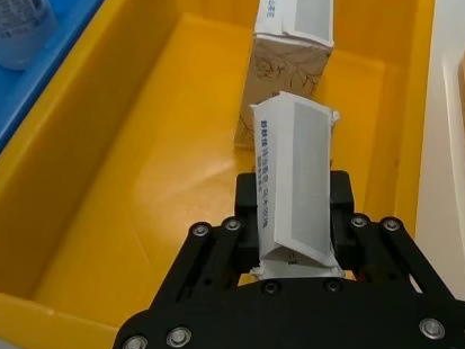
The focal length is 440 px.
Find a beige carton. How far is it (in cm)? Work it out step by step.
Pixel: (295, 170)
Edges: (256, 186), (330, 183)
Size in pixels = √((330 - 256)² + (186 - 183)²) = 74 px
Actual size ≈ 2.6 cm
Distance from the camera = focal length × actual size / size in pixels = 440 × 2.6 / 74 = 15.5 cm
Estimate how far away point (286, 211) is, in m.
0.147
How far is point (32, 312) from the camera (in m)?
0.153
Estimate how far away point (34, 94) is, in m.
0.205
